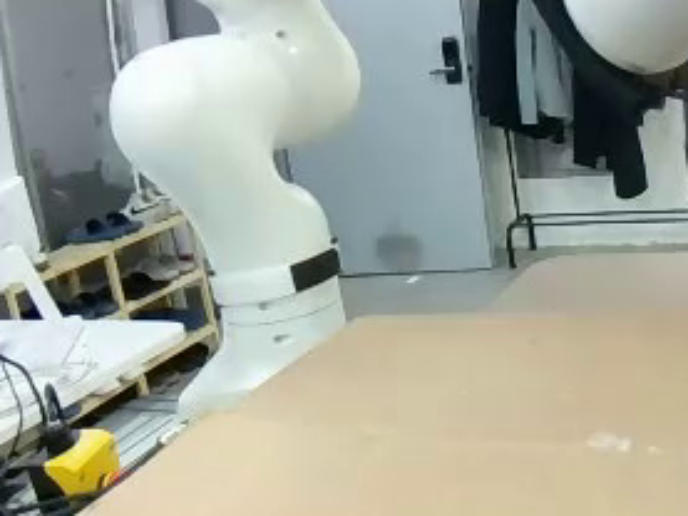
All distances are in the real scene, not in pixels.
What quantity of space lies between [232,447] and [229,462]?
0.037 ft

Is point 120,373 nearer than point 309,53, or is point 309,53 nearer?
point 309,53

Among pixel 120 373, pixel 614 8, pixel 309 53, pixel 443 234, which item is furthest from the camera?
pixel 443 234

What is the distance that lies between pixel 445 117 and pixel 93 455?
3374mm

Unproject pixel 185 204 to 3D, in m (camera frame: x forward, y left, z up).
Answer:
(0.721, 0.131, 0.045)

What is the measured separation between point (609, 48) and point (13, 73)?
3.026 meters

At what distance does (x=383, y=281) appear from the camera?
4.193m

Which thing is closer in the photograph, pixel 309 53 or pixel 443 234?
pixel 309 53

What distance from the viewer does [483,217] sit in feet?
13.183

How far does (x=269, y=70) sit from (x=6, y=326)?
0.778 metres

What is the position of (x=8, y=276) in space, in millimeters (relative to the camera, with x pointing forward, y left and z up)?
(1091, 433, -14)

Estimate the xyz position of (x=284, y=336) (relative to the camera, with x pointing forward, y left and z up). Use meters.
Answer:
(0.756, 0.052, -0.066)

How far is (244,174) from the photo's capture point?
2.316ft

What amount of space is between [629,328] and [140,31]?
391.1 cm

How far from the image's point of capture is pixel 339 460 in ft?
0.789

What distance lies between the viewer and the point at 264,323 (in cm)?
75.6

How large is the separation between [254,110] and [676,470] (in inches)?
21.78

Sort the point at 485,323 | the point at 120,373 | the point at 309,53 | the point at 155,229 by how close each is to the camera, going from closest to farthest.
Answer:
the point at 485,323 < the point at 309,53 < the point at 120,373 < the point at 155,229

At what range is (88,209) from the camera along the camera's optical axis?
3.469 metres

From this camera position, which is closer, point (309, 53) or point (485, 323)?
point (485, 323)

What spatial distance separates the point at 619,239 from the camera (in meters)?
4.022

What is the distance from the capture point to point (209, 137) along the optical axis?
677 millimetres

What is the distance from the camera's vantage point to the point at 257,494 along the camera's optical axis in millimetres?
233
